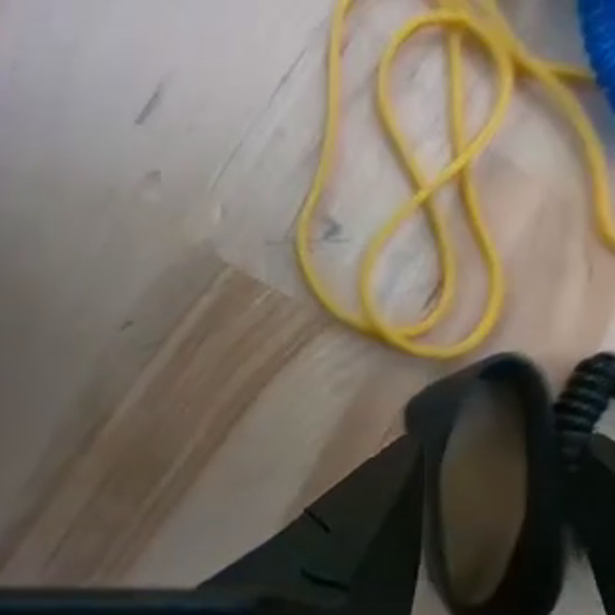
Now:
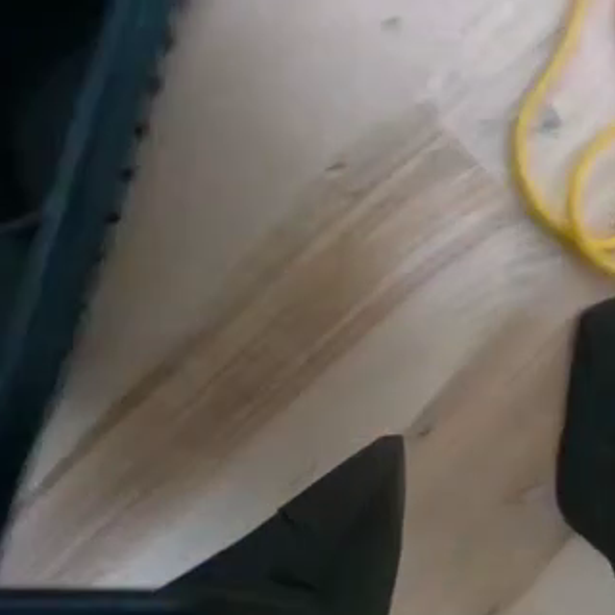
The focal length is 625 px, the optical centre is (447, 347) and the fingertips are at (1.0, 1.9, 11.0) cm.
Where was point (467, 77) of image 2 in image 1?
[240, 208]
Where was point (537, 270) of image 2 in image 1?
[355, 370]
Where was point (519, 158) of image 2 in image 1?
[308, 272]
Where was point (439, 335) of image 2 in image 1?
[274, 456]
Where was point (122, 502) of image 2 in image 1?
out of view
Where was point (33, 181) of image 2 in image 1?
out of view
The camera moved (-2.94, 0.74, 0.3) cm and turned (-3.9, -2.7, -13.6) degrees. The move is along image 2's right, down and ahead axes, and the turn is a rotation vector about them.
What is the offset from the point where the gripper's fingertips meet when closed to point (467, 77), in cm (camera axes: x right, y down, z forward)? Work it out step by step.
Same point in image 1: (240, 208)
Lens distortion: small
With the camera's turn undone = (240, 208) rotated by (3.9, 2.7, 13.6) degrees = (312, 123)
Disparity in x = 312 - 467 = -155 px
Pixels from centre = 312 - 447 = -135 px
Depth = (focal length · move right - pixels from centre · move ahead) / disparity = (625 · (-2.94) - (-135) · 0.3) / (-155) = (-1837.5 - (-40.5)) / (-155) = -1797 / (-155) = 11.6 cm
Right of the camera = (x - centre x) · depth / focal length = (467 - 447) · 11.6 / 625 = 0.4 cm
Down from the camera = (y - centre y) · depth / focal length = (77 - 347) · 11.6 / 625 = -5.0 cm
From the fingertips = (right, down, depth) - fingertips = (0.4, -5.0, 11.6) - (1.0, 1.9, 11.0) = (-0.6, -6.9, 0.6) cm
Would the fingertips close on that exact spot? no
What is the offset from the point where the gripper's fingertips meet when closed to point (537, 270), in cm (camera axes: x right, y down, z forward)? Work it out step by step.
Same point in image 1: (355, 370)
Lens distortion: small
With the camera's turn undone = (355, 370) rotated by (3.9, 2.7, 13.6) degrees = (387, 309)
Disparity in x = 387 - 537 = -150 px
Pixels from centre = 387 - 447 = -60 px
Depth = (focal length · move right - pixels from centre · move ahead) / disparity = (625 · (-2.94) - (-60) · 0.3) / (-150) = (-1837.5 - (-18)) / (-150) = -1819.5 / (-150) = 12.1 cm
Right of the camera = (x - centre x) · depth / focal length = (537 - 447) · 12.1 / 625 = 1.7 cm
Down from the camera = (y - centre y) · depth / focal length = (270 - 347) · 12.1 / 625 = -1.5 cm
From the fingertips = (right, down, depth) - fingertips = (1.7, -1.5, 12.1) - (1.0, 1.9, 11.0) = (0.7, -3.4, 1.1) cm
Would the fingertips close on that exact spot? no
